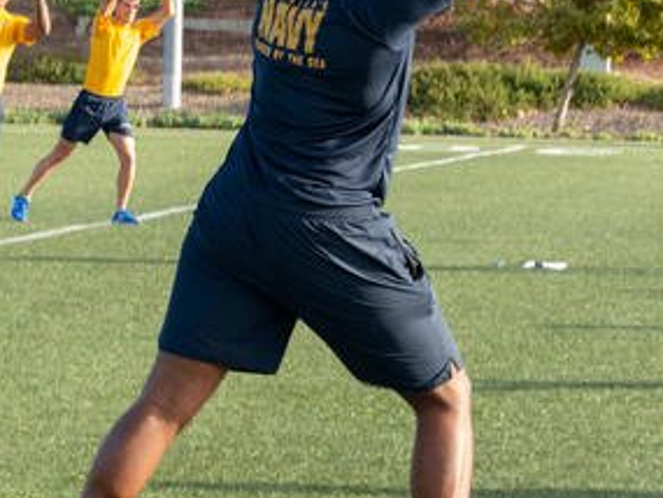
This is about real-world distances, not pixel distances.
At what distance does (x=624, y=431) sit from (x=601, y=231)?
10.7 meters

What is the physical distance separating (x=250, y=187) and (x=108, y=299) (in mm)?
8034

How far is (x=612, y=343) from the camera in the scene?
12.0 metres

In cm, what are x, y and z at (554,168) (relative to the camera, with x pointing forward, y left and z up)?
(2972, -306, 110)

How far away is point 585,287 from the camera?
14800 millimetres

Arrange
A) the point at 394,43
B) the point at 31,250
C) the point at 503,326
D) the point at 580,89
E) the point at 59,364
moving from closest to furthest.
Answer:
the point at 394,43 < the point at 59,364 < the point at 503,326 < the point at 31,250 < the point at 580,89

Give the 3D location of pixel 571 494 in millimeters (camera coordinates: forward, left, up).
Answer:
(7739, -854, -876)

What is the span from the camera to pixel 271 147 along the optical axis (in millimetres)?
5465

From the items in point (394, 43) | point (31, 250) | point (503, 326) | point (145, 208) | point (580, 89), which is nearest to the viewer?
point (394, 43)

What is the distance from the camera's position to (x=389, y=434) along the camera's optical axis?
8.89 meters

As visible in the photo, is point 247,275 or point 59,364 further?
point 59,364

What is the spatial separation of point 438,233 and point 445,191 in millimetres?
5473

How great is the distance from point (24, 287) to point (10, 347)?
2759mm

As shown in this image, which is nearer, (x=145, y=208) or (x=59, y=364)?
(x=59, y=364)

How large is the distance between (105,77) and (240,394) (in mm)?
9157

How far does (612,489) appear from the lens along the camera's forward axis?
25.7ft

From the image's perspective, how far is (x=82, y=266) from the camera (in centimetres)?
1527

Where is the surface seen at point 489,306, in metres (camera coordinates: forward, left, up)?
(13.63, -1.00, -0.36)

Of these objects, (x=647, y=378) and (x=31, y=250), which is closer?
(x=647, y=378)

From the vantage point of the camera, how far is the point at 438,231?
1912 centimetres

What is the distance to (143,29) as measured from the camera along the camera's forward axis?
18661 mm

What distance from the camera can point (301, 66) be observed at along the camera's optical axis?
536 cm

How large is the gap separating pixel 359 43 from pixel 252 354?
865 millimetres
